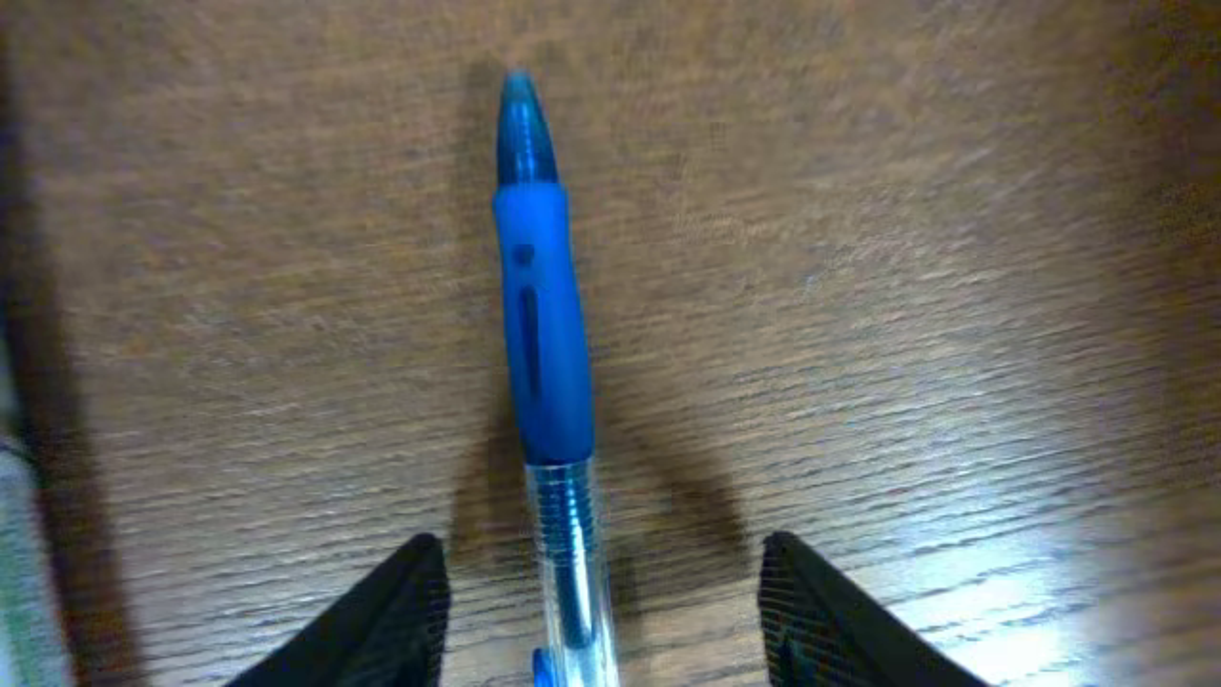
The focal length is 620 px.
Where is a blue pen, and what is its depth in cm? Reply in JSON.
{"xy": [544, 327], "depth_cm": 9.3}
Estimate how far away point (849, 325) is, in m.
0.102
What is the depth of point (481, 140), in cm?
10.0
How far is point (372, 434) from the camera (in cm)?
10.3
